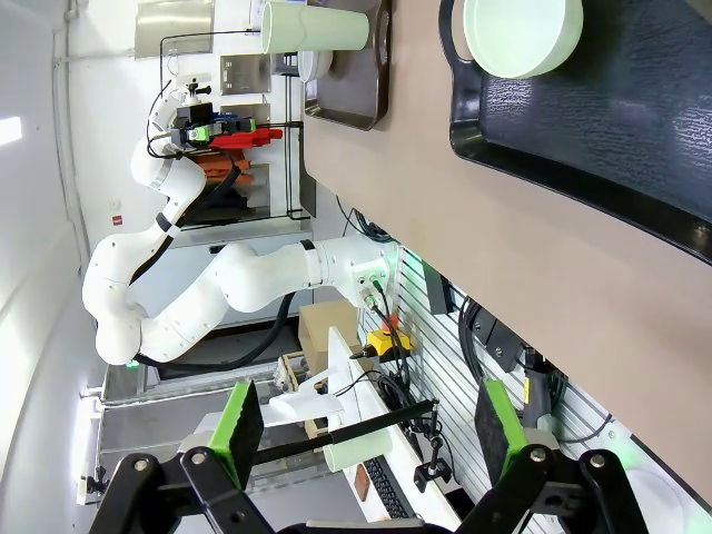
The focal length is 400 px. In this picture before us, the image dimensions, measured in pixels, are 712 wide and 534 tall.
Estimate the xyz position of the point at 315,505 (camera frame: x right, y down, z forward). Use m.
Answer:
(-0.313, 1.634, 2.597)

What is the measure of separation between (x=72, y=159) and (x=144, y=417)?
116.62 inches

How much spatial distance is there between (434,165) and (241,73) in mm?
4205

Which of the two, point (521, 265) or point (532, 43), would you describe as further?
point (521, 265)

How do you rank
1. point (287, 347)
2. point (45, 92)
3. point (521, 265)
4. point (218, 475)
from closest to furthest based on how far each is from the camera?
point (218, 475)
point (521, 265)
point (45, 92)
point (287, 347)

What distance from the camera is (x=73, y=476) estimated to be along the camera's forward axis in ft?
7.751

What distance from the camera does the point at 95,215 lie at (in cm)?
398.3

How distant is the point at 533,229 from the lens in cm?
34.0

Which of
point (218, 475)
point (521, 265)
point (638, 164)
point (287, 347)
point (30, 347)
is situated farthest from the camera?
point (287, 347)

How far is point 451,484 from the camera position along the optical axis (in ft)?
2.571

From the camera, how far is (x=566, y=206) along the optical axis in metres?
0.298

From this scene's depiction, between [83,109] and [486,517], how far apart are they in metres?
4.975

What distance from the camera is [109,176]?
3.872 m

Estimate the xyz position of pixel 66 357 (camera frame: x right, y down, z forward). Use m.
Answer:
(-2.646, 0.703, 2.926)

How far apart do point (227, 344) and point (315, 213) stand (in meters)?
1.979

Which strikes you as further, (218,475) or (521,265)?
(521,265)

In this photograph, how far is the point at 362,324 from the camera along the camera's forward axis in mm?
1176

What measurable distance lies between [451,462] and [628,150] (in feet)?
2.473

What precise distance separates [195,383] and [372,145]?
3773mm

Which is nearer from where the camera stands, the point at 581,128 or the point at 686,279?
the point at 686,279

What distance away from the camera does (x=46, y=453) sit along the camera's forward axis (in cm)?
208.1

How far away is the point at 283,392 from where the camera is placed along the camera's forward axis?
344.8cm

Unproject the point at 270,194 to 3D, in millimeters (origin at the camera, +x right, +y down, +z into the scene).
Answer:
(-987, -967, 4400)
